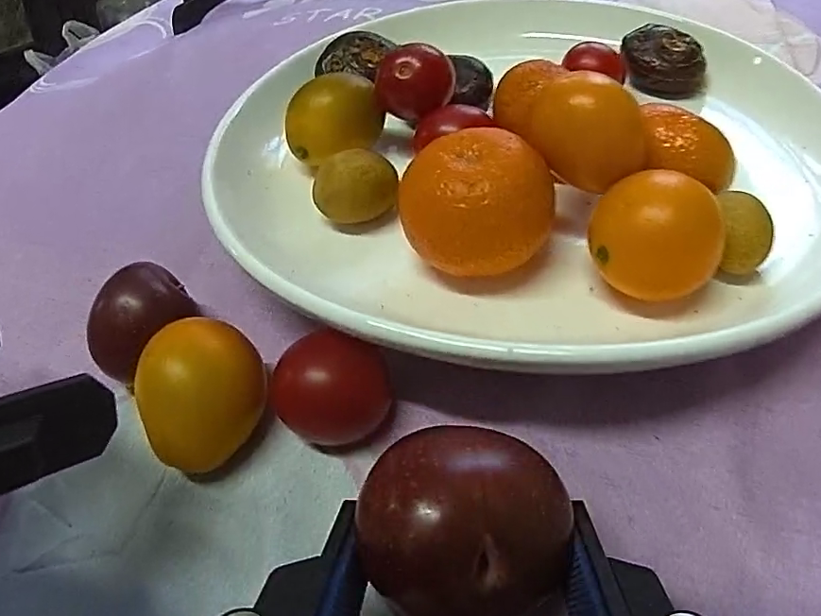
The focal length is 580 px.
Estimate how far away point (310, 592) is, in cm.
8.7
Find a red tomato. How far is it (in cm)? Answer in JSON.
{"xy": [333, 385], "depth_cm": 13.8}
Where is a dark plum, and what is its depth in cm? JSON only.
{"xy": [465, 541], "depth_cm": 9.6}
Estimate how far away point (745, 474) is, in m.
0.14
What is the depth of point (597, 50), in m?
0.23
